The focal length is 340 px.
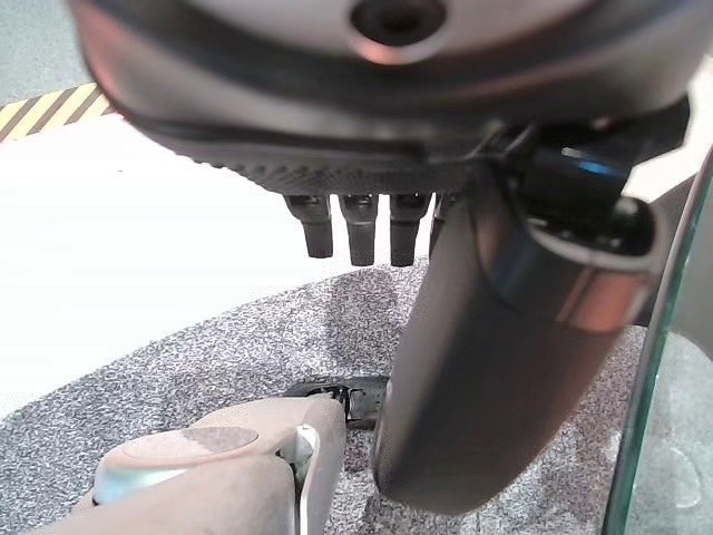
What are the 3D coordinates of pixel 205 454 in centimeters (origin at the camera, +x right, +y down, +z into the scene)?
(-7.3, 7.4, 14.6)

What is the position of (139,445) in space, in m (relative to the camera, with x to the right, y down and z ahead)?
(-0.106, 0.074, 0.153)

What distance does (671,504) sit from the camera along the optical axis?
0.47 meters

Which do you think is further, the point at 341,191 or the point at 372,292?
the point at 372,292

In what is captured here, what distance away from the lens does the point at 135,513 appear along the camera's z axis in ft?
0.30

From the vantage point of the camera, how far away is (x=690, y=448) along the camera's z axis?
49.1cm

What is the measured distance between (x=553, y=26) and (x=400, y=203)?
9.7 centimetres

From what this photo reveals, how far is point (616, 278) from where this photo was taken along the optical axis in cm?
4.9

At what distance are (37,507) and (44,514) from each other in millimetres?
11

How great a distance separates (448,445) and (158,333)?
0.49m

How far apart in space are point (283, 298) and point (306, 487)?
13.17 inches

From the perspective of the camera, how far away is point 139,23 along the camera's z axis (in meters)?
0.04

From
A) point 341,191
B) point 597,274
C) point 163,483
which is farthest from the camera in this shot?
point 163,483

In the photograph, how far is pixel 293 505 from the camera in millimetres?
157

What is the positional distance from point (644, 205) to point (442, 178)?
35mm

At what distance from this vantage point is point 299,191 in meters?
0.08

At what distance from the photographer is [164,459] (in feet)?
0.45

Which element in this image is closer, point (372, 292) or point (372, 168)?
point (372, 168)

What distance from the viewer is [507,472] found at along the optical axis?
0.07 m

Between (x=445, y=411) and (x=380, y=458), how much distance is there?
3.3cm

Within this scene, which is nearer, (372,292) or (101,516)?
(101,516)

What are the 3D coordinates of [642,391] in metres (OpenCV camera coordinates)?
(0.135, 0.055, 0.169)

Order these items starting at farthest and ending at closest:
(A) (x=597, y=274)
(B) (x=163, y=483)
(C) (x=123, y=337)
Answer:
(C) (x=123, y=337), (B) (x=163, y=483), (A) (x=597, y=274)
